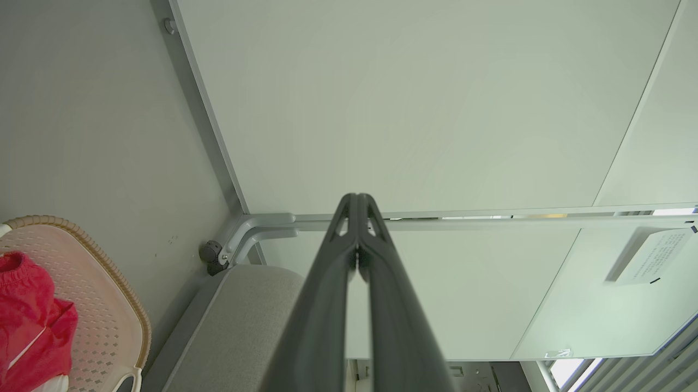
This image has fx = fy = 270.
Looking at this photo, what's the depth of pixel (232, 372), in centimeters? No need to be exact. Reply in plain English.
Roughly 50 cm.
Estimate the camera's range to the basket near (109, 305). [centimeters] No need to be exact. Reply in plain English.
Depth: 40 cm.
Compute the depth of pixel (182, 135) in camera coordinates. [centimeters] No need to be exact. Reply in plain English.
I'd say 72 cm.
